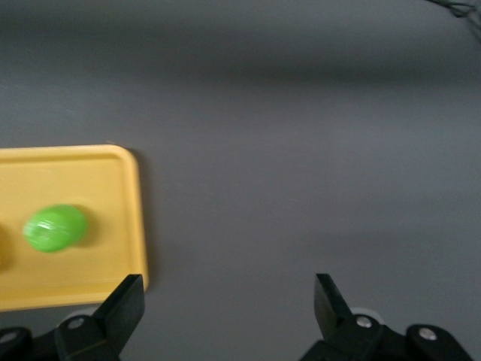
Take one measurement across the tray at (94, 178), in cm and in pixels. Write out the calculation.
Real size ~ 26.6 cm
Edges: (68, 147), (74, 303)
Apparent size = sqrt((74 - 68)**2 + (303 - 147)**2) = 156 px
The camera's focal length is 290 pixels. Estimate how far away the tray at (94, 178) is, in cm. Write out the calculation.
Distance = focal length * real size / apparent size = 290 * 26.6 / 156 = 49.4 cm
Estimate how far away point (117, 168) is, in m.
0.489
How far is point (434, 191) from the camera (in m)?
0.563
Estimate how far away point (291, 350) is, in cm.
57.3
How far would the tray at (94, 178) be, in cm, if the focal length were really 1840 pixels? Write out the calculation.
Distance = focal length * real size / apparent size = 1840 * 26.6 / 156 = 313.7 cm
